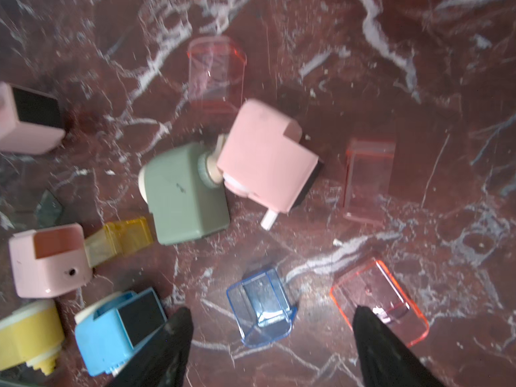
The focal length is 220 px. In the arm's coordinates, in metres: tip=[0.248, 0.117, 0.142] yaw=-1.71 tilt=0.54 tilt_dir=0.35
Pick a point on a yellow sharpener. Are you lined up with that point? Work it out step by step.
Yellow sharpener: at (28, 339)
Going straight down, the gripper lands at: (309, 245)
Offset right in the picture ≈ -0.371 m
Offset up in the picture ≈ -0.136 m
Picture right, in the arm's axes = (cos(yaw), sin(yaw)) = (cos(-1.71), sin(-1.71)) = (-0.139, -0.990)
Picture up, in the arm's axes = (-sin(yaw), cos(yaw)) = (0.990, -0.139)
Move = offset right * picture right + offset up * picture up = -0.371 * (-0.139, -0.990) + (-0.136) * (0.990, -0.139) = (-0.083, 0.386) m
Target = tip + move = (0.248, 0.117) + (-0.083, 0.386) = (0.165, 0.503) m
Length of the move = sqrt((-0.083)^2 + 0.386^2) = 0.395 m
Lined up (within 0.02 m)? 0.395 >= 0.02, so no
